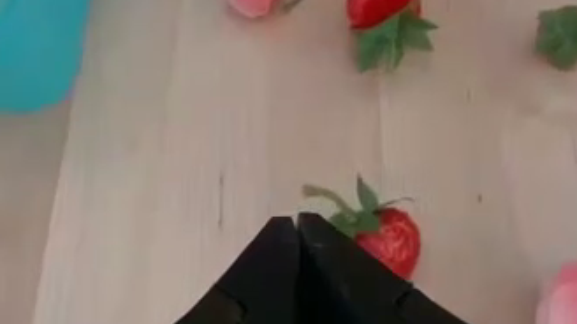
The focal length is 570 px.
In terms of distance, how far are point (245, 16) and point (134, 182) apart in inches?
3.77

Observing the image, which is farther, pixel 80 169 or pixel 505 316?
pixel 80 169

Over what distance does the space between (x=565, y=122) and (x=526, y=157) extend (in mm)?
23

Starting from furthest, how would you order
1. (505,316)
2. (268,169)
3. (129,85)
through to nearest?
1. (129,85)
2. (268,169)
3. (505,316)

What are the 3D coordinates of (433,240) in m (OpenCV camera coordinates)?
(0.053, 0.029, 0.218)

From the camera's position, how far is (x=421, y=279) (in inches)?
8.35

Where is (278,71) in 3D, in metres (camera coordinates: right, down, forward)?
(-0.005, -0.041, 0.255)

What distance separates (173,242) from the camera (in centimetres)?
22.3

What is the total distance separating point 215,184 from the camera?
233mm

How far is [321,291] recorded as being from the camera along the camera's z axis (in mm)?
81

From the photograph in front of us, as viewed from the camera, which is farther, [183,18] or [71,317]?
[183,18]

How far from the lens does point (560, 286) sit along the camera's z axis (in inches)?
7.45

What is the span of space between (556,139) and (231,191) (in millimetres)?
130

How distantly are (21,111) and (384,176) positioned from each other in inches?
6.57

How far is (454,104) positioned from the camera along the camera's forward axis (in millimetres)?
242

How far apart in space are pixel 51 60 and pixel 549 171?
20.8 centimetres

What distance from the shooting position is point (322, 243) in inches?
3.60

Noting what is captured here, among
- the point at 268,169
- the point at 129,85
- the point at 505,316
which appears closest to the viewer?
the point at 505,316

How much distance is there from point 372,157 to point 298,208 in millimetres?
37

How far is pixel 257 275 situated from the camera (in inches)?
3.12

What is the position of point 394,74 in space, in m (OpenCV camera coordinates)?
(0.045, -0.038, 0.251)

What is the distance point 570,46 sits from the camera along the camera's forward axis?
0.236 metres

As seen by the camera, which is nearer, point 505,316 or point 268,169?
point 505,316
